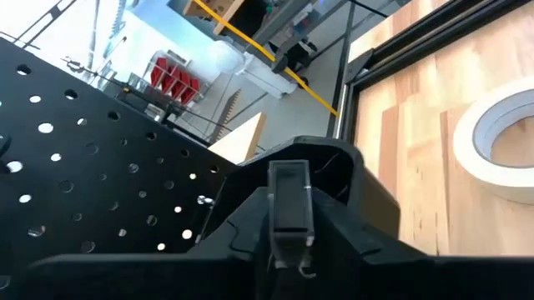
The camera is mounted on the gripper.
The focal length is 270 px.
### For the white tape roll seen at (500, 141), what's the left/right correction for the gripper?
Right by 23 centimeters.

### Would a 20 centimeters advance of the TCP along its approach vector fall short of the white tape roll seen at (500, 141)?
No.

